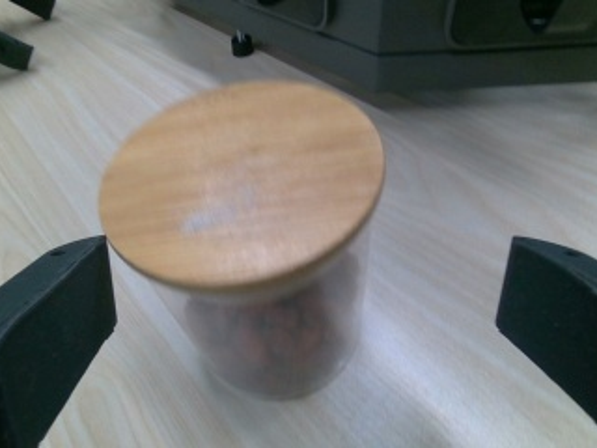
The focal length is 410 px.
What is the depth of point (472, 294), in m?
0.149
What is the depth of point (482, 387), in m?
0.128
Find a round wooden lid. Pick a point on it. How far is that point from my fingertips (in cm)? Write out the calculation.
Where the fingertips would meet: at (300, 247), depth ≈ 11.2 cm
Round wooden lid: at (245, 176), depth ≈ 8.7 cm
Forward = object depth − fingertip depth = 8.7 − 11.2 = -2.5 cm
Right of the fingertips ≈ -1.4 cm
Down from the fingertips ≈ -1.7 cm
Distance = √(forward² + right² + down²) = √((-2.5)² + (-1.4)² + (-1.7)²) = 3.3 cm
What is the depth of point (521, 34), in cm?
17.4
